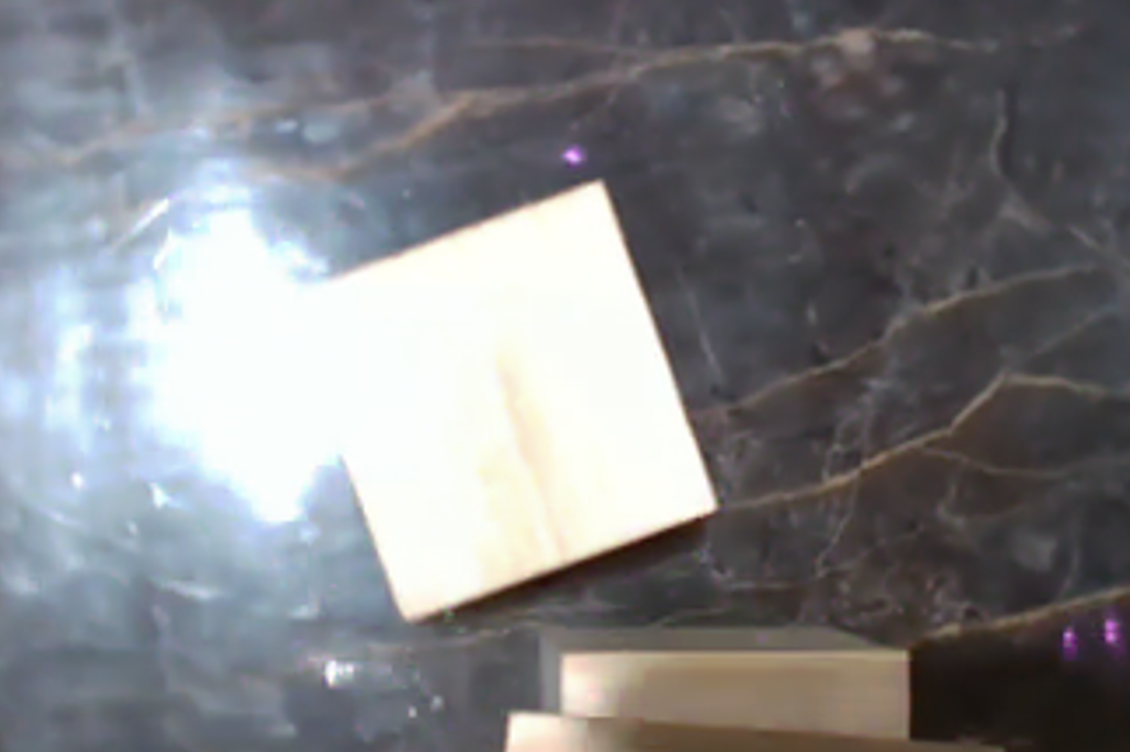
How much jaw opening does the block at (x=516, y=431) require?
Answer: 58 millimeters
